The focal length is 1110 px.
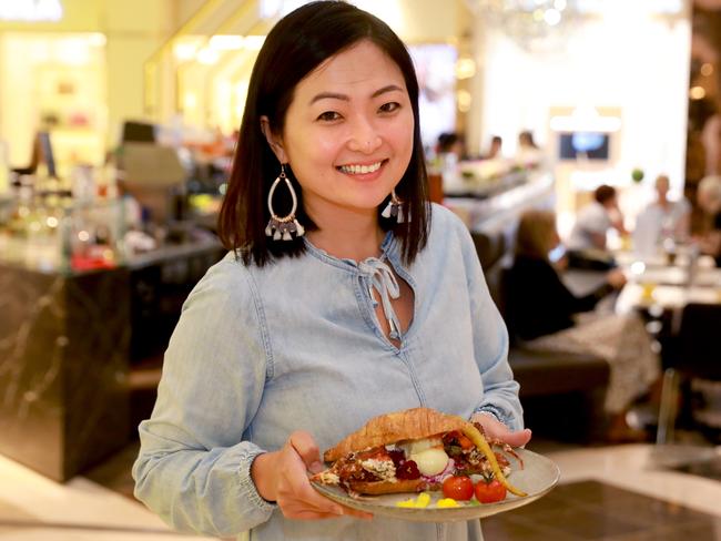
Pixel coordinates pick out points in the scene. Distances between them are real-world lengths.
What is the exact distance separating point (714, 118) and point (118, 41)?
826 centimetres

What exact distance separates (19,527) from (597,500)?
2532mm

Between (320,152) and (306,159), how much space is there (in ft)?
0.08

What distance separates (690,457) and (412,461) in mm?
4759

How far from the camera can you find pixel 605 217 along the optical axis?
9.54 meters

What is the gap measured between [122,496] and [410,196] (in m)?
3.59

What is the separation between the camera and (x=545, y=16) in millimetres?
9812

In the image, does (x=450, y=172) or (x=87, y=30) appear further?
(x=87, y=30)

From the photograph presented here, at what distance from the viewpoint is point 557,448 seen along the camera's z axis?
19.4 feet

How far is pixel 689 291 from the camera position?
7012mm

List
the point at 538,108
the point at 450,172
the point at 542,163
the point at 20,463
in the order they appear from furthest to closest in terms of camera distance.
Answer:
the point at 538,108 → the point at 542,163 → the point at 450,172 → the point at 20,463

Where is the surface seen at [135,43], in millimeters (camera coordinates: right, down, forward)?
(-3221, -3252, 15906)

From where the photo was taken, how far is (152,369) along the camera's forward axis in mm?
5516

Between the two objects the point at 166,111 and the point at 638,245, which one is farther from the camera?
the point at 166,111

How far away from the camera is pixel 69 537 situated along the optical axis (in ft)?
14.4

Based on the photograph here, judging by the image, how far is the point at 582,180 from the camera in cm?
1766

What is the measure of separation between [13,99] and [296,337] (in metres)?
15.6

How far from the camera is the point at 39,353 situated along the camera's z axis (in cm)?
491

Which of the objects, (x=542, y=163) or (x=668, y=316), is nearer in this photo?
(x=668, y=316)

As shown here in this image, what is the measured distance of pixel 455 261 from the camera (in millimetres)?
1620

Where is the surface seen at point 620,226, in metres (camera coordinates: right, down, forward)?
(2.38, -0.40, 10.17)

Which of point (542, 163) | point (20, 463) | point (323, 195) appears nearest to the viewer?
point (323, 195)

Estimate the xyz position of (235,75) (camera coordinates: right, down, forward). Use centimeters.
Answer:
(-158, -246, 1401)
